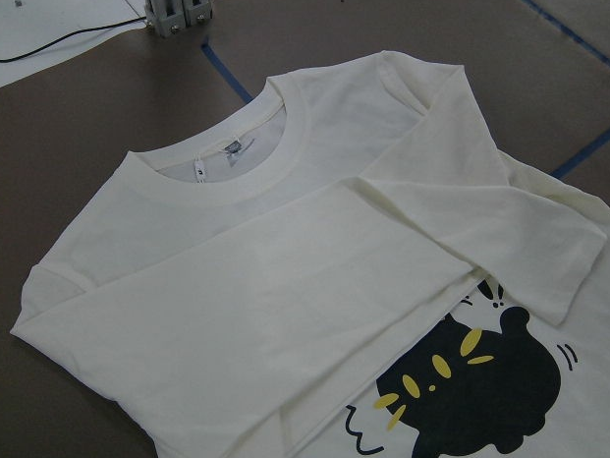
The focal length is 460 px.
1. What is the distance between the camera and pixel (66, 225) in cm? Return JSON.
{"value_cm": 39.4}
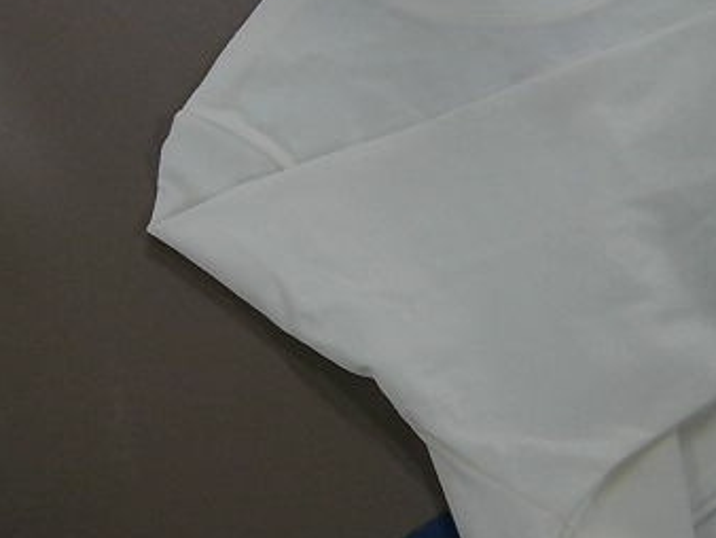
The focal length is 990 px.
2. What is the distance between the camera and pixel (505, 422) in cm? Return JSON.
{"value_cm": 37.9}
